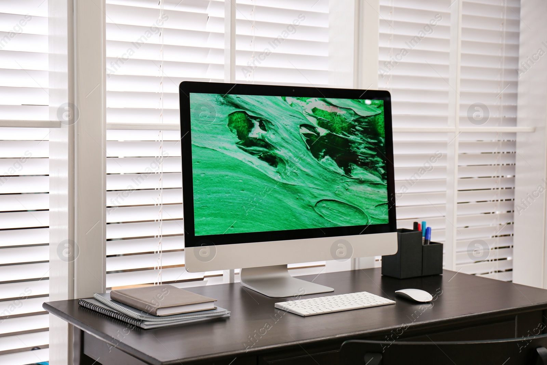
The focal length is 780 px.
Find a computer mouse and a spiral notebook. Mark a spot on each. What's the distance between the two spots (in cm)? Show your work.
Computer mouse: pixel (415, 295), depth ≈ 199.7 cm
Spiral notebook: pixel (150, 323), depth ≈ 174.3 cm
Difference across the image ≈ 64.0 cm
Depth difference = 199.7 - 174.3 = 25.4 cm
Distance = sqrt(difference across the image^2 + depth difference^2) = sqrt(64.0^2 + 25.4^2) = 68.9 cm
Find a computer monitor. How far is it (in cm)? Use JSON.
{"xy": [284, 180], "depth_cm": 206.9}
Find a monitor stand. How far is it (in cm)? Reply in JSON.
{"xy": [278, 282], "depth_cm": 211.1}
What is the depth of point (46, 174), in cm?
212.3
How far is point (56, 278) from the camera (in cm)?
209.4
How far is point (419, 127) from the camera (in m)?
2.699
